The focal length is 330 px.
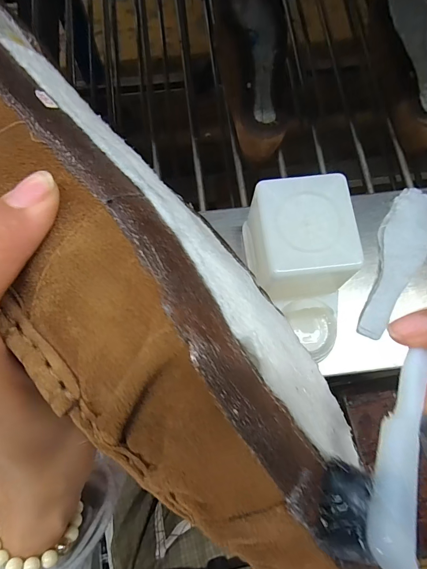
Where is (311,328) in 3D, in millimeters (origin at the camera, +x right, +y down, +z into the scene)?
(115, 53, 391)

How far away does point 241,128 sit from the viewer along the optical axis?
50.6cm

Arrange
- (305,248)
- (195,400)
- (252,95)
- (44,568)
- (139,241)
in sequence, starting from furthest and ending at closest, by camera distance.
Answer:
(252,95)
(305,248)
(44,568)
(139,241)
(195,400)

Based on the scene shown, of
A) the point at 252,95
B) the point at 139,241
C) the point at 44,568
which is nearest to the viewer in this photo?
the point at 139,241

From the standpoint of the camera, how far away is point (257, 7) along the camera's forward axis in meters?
0.545

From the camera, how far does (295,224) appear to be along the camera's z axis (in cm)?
34.3

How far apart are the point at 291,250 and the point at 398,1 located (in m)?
0.489

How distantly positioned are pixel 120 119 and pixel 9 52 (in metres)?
0.848

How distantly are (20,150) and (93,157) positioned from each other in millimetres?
22

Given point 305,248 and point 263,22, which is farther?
point 263,22

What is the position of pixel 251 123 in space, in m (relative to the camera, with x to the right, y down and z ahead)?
(0.053, -0.225, 0.498)

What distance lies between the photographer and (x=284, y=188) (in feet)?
1.167

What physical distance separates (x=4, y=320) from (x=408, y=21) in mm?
683

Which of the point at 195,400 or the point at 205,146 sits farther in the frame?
the point at 205,146

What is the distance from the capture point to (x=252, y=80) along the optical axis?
20.24 inches

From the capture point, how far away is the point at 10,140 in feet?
0.338

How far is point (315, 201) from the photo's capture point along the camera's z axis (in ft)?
1.154

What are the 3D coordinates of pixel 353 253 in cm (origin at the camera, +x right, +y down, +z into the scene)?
(13.8, -2.9, 33.6)

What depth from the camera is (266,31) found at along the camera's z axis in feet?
1.729

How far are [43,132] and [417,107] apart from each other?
0.573m

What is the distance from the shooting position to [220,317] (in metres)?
0.096

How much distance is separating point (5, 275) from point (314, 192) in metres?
0.324
